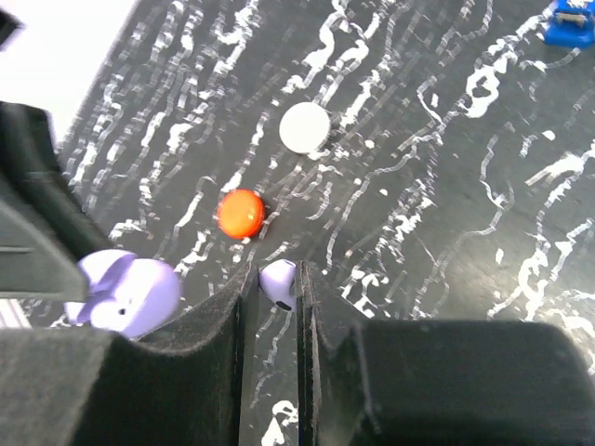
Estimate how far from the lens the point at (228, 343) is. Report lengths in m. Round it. 0.07 meters.
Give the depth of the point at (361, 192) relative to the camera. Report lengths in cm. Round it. 33 centimeters.
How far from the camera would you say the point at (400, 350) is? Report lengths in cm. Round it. 3 centimeters.
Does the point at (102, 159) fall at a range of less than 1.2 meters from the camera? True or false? True.
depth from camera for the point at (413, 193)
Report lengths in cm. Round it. 30 centimeters.
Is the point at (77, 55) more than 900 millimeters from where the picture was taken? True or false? False.
